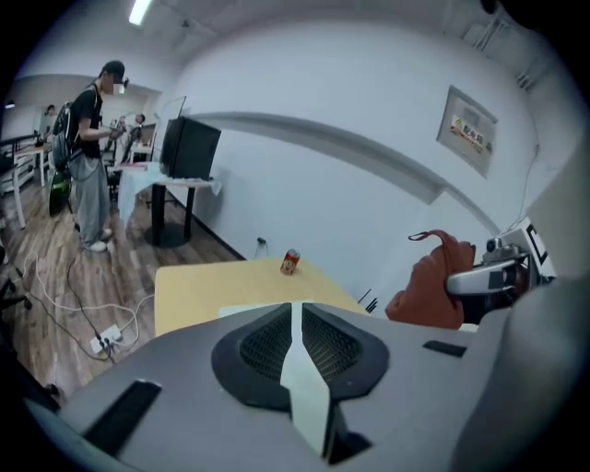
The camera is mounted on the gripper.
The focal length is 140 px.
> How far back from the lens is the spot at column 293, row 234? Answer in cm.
121.4
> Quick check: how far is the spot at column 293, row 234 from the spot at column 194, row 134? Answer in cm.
120.9
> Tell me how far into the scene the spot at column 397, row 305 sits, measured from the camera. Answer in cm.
13.5
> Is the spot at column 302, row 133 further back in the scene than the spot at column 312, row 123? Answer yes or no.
Yes
